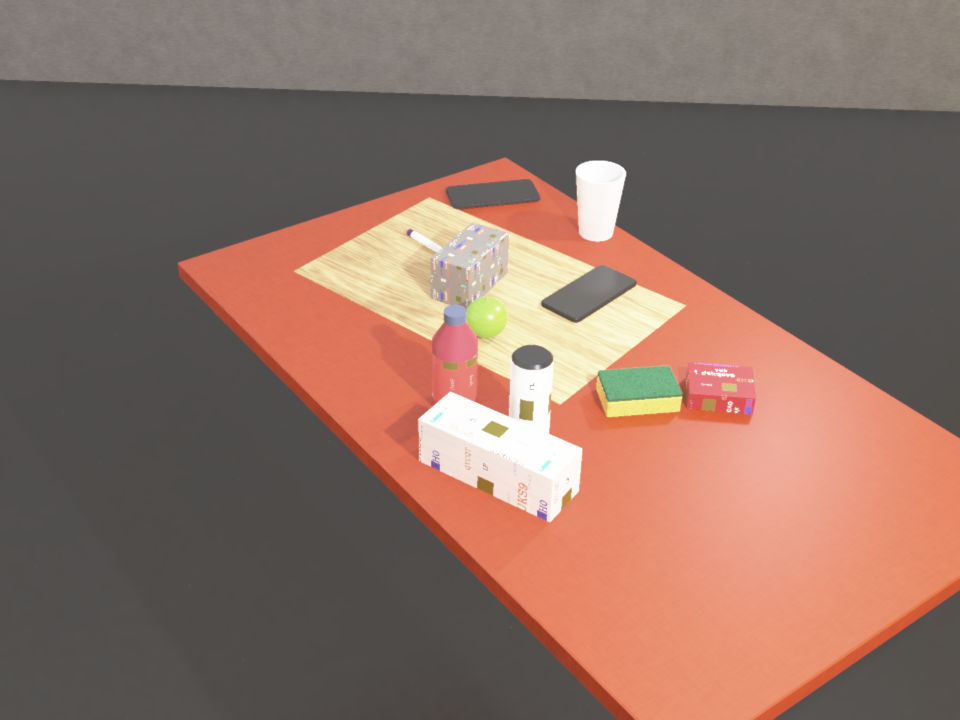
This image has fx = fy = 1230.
In camera coordinates, the phone near 492,194 has a depth of 2.1 metres.
Between the surface at 562,692 and the bottle near 454,357, the one lying at greater depth is the surface at 562,692.
The distance from the camera to the box near 469,265 is 1.8 metres.
In this image, the depth of the surface at 97,609 is roughly 2.6 metres.
The camera sees the surface at 473,335 at a depth of 1.6 metres.
The distance from the camera to the surface at 145,129 is 4.4 metres.
The camera is separated from the surface at 839,605 by 1.4 metres.
Of the surface at 441,455 and the surface at 436,689, the one farther from the camera is the surface at 436,689.
